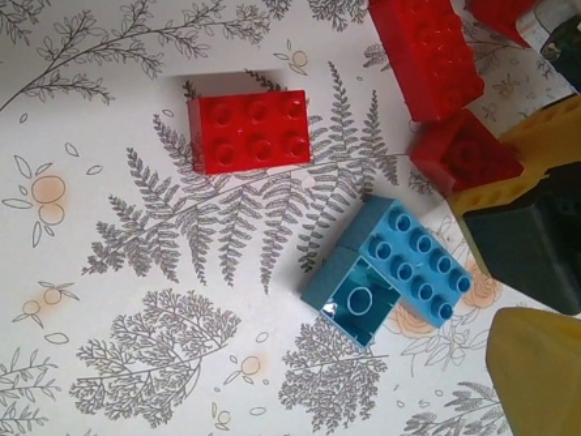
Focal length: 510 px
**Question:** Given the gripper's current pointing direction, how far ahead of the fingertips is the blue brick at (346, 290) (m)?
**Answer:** Roughly 0.11 meters.

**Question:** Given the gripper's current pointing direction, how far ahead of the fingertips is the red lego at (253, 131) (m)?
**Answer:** Roughly 0.12 meters.

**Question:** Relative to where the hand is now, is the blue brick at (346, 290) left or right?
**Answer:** Going by the photo, right.

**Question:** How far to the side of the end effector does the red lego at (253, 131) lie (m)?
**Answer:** Maybe 0.01 meters right.

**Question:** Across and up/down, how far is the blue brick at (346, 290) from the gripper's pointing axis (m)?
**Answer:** Move the gripper 0.05 meters right and 0.09 meters down.

